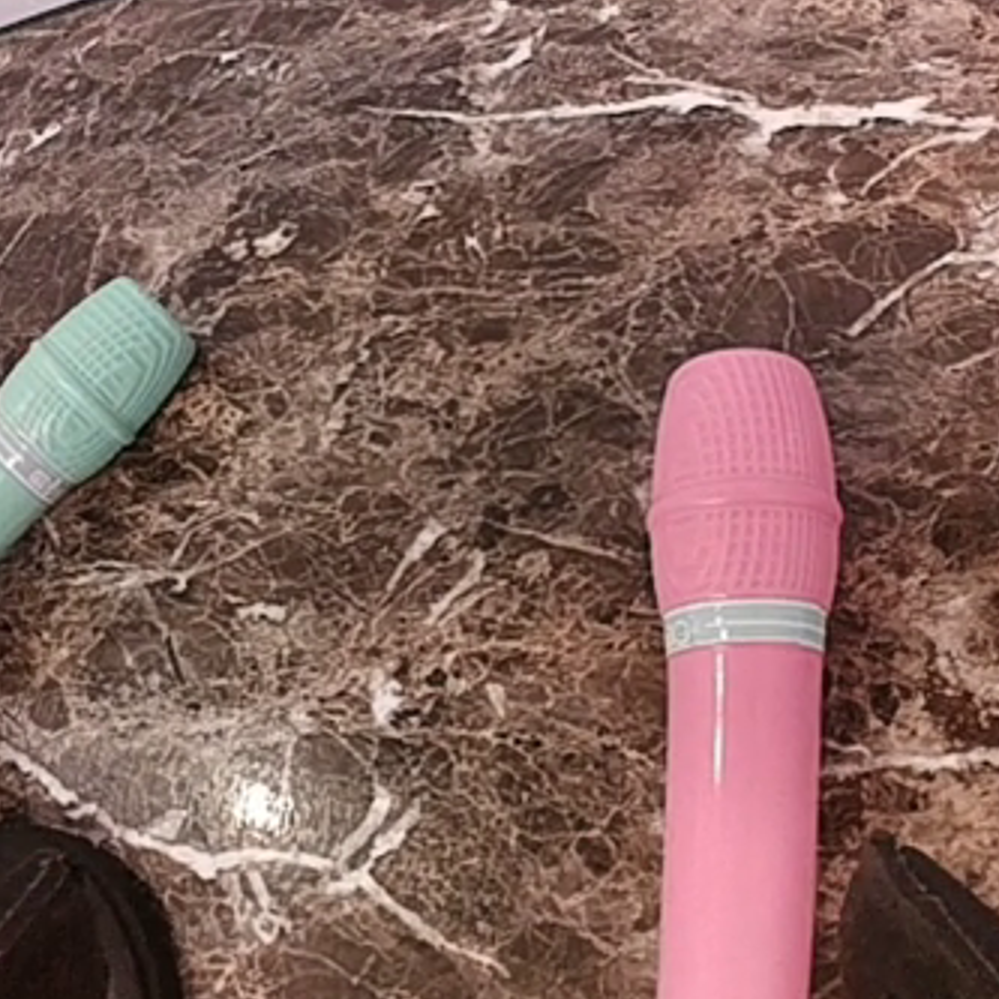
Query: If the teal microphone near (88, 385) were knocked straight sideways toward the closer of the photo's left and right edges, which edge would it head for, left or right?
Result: left
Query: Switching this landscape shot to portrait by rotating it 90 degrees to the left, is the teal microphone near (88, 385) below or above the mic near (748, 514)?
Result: below
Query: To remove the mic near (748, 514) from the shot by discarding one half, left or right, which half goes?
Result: right
